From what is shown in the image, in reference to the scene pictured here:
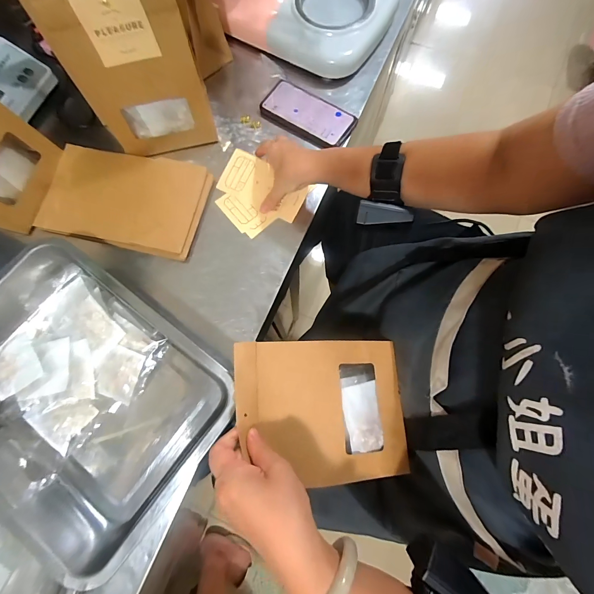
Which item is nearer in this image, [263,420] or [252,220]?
[263,420]

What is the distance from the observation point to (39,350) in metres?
0.400

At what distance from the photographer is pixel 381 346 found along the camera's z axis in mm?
372

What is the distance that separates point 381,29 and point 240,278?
0.531 meters

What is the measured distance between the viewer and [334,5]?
21.21 inches

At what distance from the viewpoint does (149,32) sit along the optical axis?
1.222 ft

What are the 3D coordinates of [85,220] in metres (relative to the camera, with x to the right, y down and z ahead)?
(-0.323, -0.117, 0.460)

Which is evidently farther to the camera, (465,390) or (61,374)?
(61,374)

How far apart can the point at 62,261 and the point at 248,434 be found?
1.205 feet

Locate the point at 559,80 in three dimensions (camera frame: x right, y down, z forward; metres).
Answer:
(1.426, -1.179, 1.640)

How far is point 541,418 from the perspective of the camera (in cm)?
19.4

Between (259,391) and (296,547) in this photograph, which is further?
(259,391)

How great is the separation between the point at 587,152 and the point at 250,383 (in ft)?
1.117

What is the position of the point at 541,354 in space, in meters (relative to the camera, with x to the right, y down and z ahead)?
(0.162, 0.038, 0.200)

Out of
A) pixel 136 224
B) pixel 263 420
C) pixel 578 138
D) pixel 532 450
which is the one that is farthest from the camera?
pixel 136 224

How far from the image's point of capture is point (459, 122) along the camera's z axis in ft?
5.713

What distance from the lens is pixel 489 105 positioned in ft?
5.609

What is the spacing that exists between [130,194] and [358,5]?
52.5cm

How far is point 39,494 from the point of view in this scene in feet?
1.218

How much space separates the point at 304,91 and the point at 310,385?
50.2cm

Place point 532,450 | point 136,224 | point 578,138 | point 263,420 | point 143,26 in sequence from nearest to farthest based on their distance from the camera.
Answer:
point 532,450, point 578,138, point 263,420, point 143,26, point 136,224

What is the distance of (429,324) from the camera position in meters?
0.330

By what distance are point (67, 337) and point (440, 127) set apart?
204.7cm
